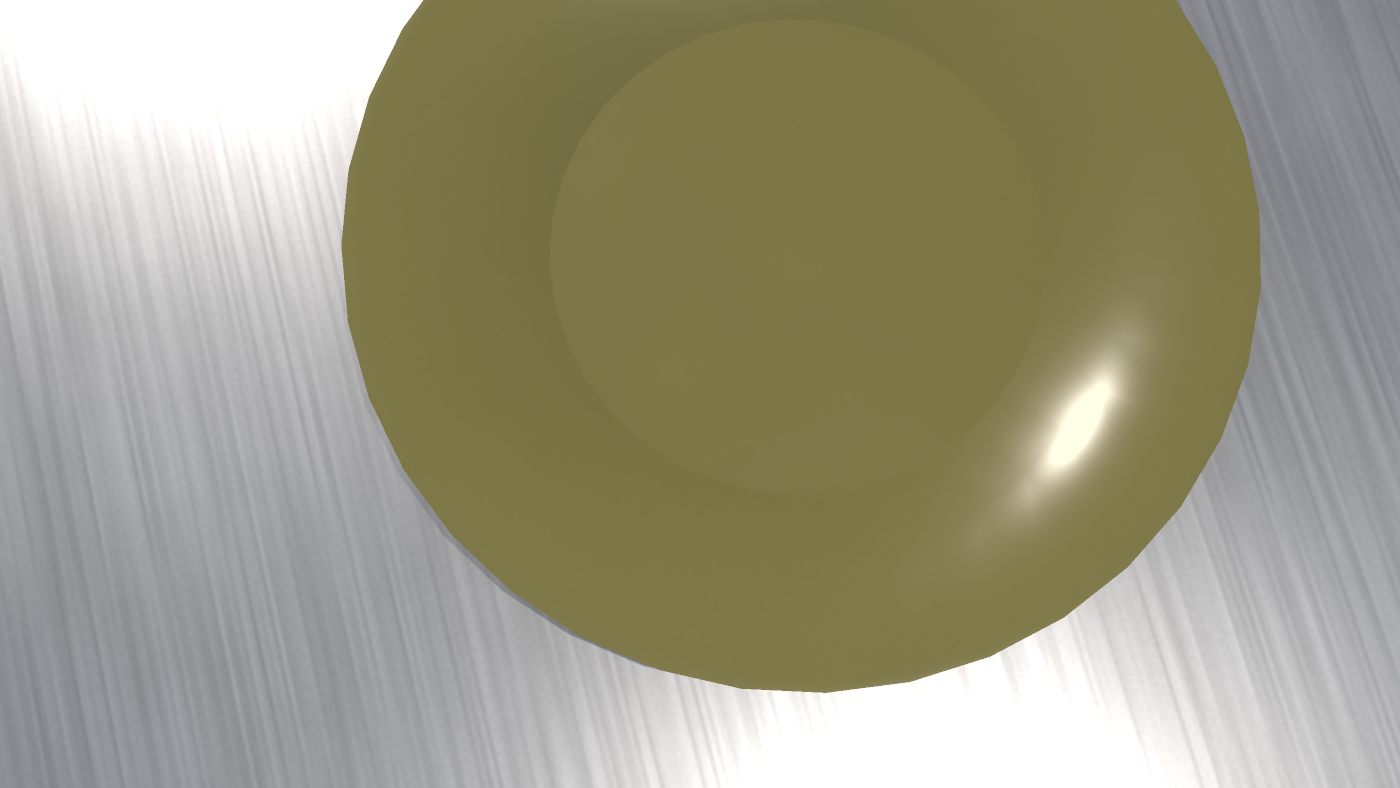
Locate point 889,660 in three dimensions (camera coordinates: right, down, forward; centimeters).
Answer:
(3.0, 4.2, 28.6)

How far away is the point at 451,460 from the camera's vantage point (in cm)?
29.4

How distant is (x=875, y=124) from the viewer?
0.318m

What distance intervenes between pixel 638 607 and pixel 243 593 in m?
0.068

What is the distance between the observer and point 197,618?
0.994 feet

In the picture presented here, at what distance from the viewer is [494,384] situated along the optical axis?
301 mm

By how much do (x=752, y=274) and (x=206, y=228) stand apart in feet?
0.314

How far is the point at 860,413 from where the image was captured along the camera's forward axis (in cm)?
30.6

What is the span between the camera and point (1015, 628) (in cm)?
28.7

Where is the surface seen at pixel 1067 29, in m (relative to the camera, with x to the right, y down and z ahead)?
(0.063, -0.063, 0.313)

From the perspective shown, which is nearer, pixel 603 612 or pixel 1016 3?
pixel 603 612

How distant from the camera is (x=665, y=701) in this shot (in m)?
0.300

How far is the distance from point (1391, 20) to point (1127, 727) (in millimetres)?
136

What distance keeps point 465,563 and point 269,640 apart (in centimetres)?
3.5

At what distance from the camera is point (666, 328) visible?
12.19 inches

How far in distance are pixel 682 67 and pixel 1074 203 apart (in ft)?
0.237

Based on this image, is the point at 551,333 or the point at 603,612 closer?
the point at 603,612

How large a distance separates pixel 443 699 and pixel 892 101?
12.8 centimetres

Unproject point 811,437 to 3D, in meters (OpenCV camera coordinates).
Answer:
(0.019, 0.007, 0.305)

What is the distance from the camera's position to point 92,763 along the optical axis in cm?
29.8
